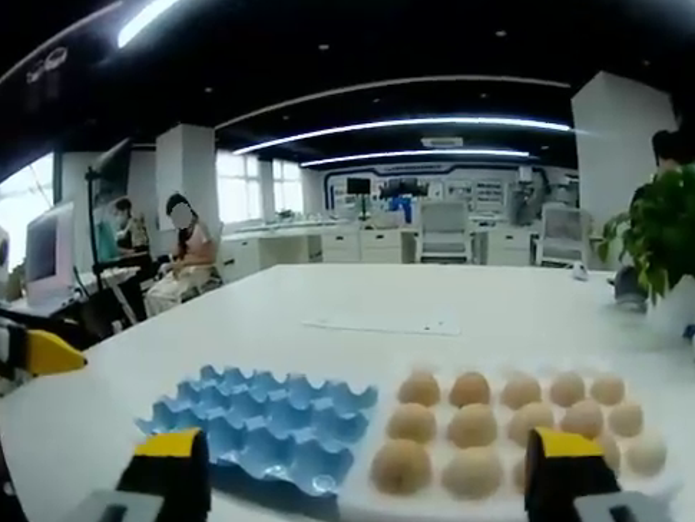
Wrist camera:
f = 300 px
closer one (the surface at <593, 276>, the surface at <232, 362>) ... surface at <232, 362>
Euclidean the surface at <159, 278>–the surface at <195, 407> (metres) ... 2.49
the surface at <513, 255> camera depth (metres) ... 2.31
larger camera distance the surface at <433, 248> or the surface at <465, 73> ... surface at <465, 73>
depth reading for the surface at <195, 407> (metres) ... 0.27
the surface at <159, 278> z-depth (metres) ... 2.27
